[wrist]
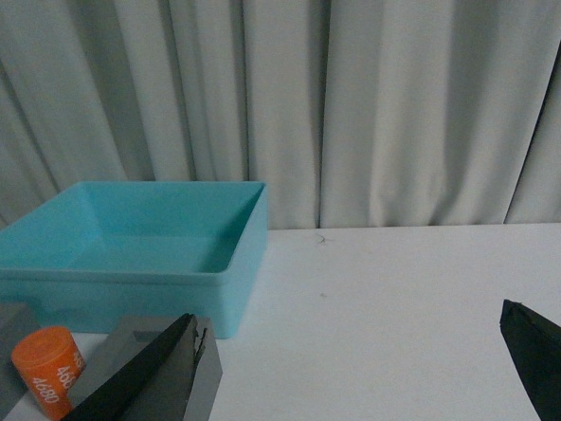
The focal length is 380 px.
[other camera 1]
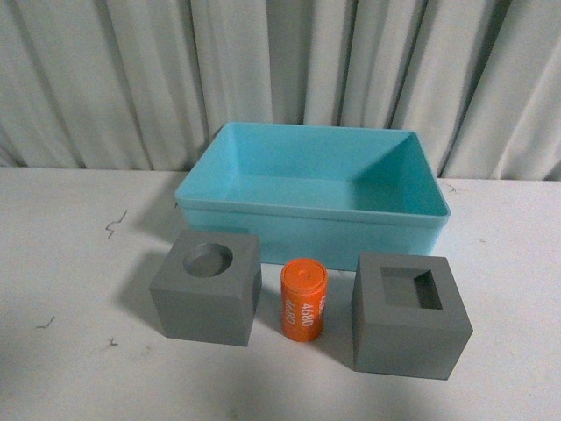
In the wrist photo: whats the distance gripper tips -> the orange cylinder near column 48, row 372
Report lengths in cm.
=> 33.0 cm.
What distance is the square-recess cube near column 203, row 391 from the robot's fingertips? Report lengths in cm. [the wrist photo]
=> 28.9 cm.
